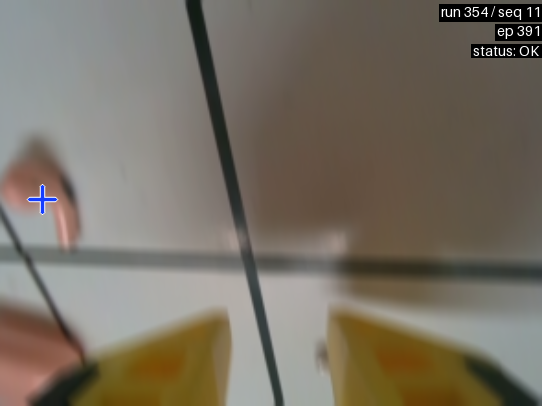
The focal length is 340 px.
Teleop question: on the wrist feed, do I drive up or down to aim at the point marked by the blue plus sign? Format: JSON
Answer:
{"estimate": "up"}
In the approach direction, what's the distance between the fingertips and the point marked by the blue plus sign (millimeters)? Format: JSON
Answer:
{"estimate_mm": 28}
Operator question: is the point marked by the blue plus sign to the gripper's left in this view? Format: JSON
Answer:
{"estimate": true}
